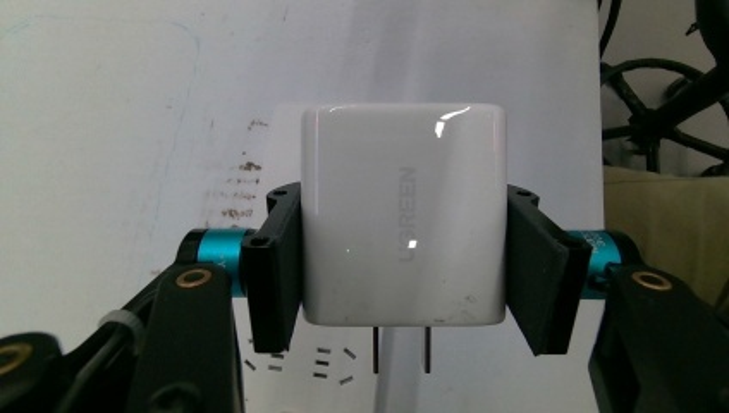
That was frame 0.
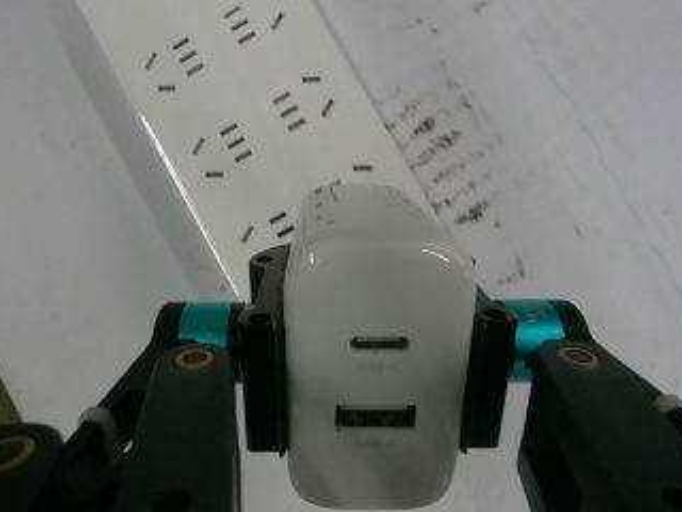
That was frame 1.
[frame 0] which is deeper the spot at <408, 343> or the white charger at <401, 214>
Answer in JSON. {"value": "spot at <408, 343>"}
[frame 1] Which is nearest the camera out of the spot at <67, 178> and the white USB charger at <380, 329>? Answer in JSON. {"value": "white USB charger at <380, 329>"}
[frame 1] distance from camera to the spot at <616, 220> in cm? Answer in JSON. {"value_cm": 21.4}
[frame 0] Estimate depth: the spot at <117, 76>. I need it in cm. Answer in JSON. {"value_cm": 29.3}
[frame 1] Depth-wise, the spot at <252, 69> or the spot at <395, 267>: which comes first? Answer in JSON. {"value": "spot at <395, 267>"}
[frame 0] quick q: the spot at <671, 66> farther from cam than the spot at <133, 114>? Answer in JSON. {"value": true}
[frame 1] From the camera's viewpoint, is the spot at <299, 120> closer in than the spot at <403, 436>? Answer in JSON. {"value": false}
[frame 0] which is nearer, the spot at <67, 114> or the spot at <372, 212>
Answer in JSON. {"value": "spot at <372, 212>"}
